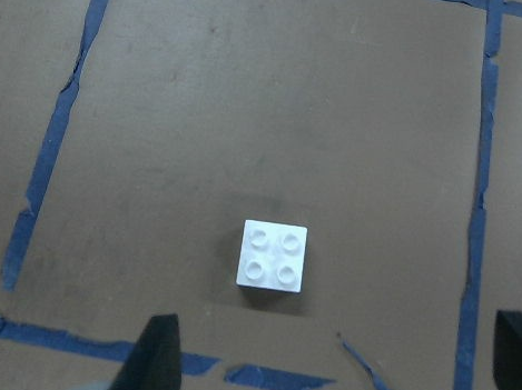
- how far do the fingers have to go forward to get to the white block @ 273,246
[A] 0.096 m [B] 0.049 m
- [A]
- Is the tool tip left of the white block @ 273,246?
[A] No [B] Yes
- [A]
